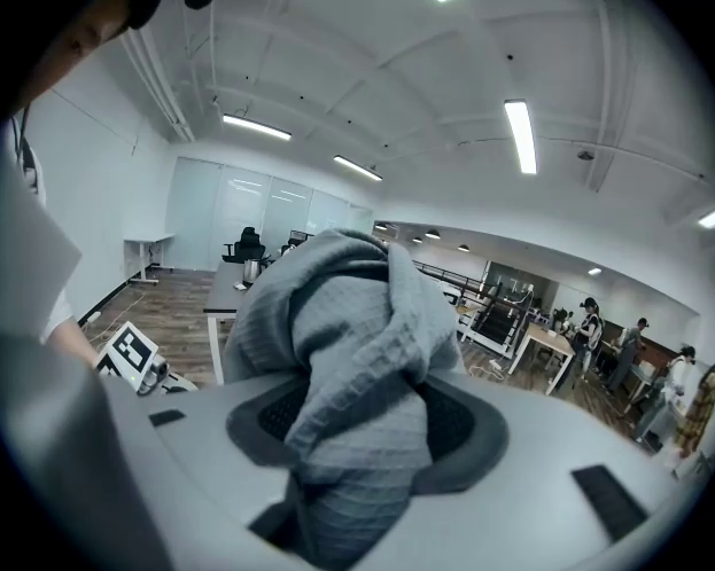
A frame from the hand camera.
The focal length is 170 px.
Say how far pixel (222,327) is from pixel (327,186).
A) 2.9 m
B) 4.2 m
B) 4.2 m
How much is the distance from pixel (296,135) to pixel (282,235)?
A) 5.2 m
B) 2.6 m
B) 2.6 m
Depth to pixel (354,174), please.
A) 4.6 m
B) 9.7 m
A) 4.6 m
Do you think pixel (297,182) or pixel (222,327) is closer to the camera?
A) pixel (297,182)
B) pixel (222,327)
B) pixel (222,327)
